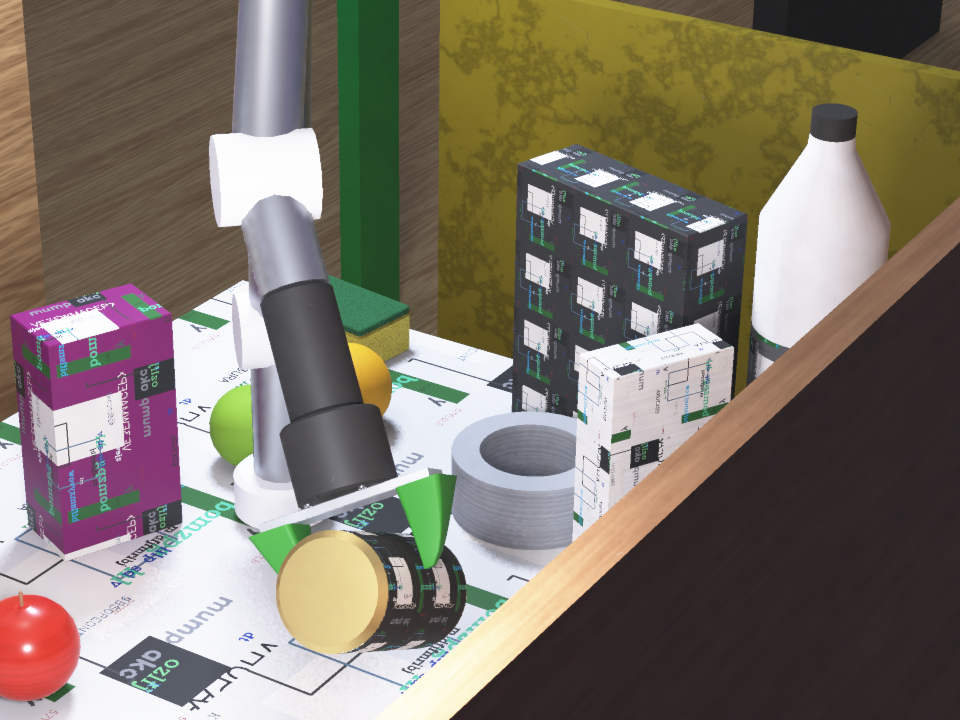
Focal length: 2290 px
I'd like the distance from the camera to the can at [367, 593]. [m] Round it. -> 1.2 m.
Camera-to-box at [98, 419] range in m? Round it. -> 1.6 m.
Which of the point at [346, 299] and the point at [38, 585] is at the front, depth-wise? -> The point at [38, 585].
